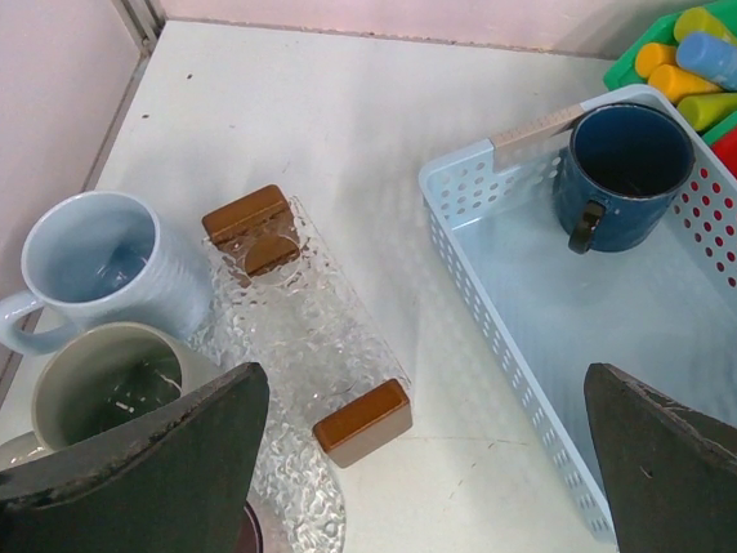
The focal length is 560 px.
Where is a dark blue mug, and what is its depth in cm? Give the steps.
Position in the image: (629, 157)
Edge pixels: (594, 249), (648, 107)
Apparent size = √((648 - 594)² + (249 - 107)²) = 152 px
Physical size ≈ 11.4 cm
Distance from the camera = focal length × physical size / apparent size = 560 × 11.4 / 152 = 42.0 cm
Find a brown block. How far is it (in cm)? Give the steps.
Position in the image: (371, 419)
Edge pixels: (324, 449), (408, 399)
Apparent size = √((408 - 324)² + (449 - 399)²) = 98 px
Physical size ≈ 5.8 cm
Distance from the camera = focal length × physical size / apparent size = 560 × 5.8 / 98 = 33.1 cm
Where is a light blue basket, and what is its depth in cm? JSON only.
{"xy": [705, 310], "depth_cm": 44.3}
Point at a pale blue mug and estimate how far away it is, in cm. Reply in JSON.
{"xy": [114, 270], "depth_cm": 44.1}
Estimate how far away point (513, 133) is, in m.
0.414
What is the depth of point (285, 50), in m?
0.560
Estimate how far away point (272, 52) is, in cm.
55.9
